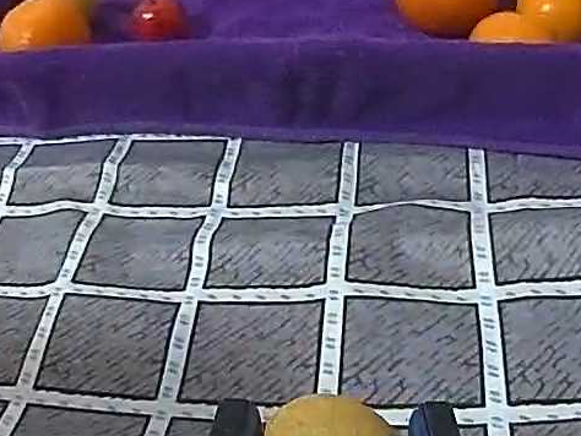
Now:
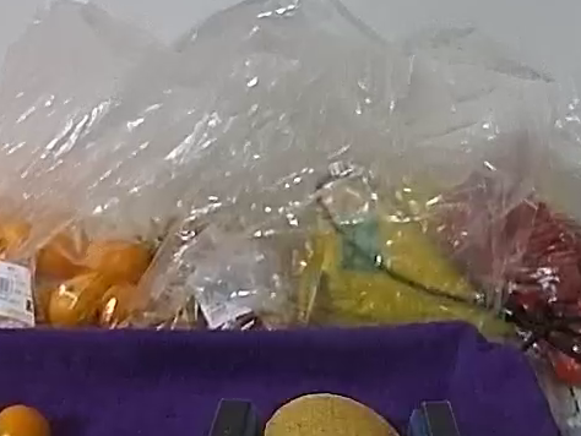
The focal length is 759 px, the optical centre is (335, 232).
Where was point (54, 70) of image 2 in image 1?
out of view
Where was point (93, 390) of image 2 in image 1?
out of view
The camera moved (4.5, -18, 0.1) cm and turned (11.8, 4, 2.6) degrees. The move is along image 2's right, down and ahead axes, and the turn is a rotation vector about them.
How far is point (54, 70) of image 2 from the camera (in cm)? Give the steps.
In image 1: out of view, so can't triangulate
Depth by eye ≈ 43.3 cm
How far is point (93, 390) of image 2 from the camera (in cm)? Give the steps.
In image 1: out of view, so can't triangulate
Depth by eye ≈ 41.8 cm
